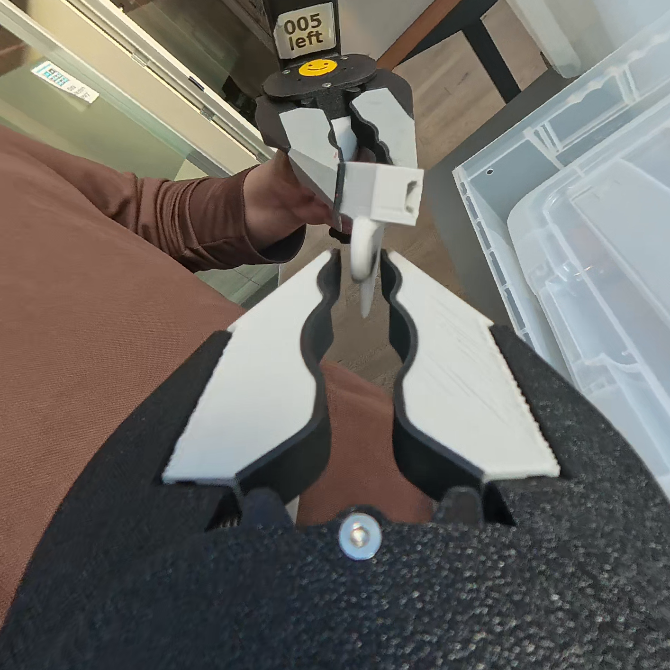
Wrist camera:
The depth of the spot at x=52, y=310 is 24 cm.
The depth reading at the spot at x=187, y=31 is 402 cm.
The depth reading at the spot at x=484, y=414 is 7 cm.
